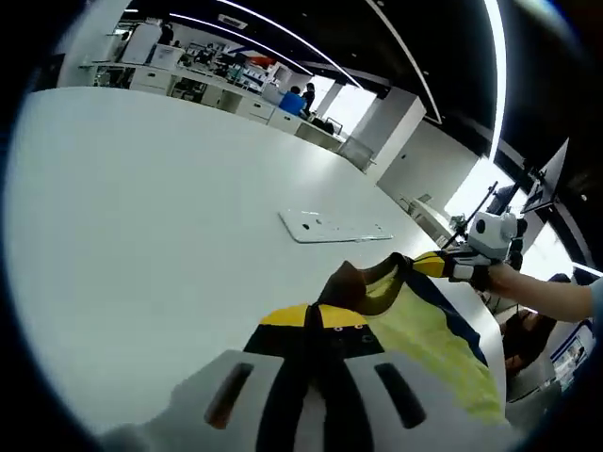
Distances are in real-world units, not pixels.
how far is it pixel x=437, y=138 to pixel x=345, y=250 Roughly 520.3 cm.
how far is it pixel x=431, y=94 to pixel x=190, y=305 Roughly 448.2 cm.
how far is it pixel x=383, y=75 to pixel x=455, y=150 Roughly 244.5 cm.
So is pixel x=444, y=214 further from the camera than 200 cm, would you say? Yes
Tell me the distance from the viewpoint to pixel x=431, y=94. That's 282.1 cm.
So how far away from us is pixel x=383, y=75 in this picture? About 338.2 cm from the camera.
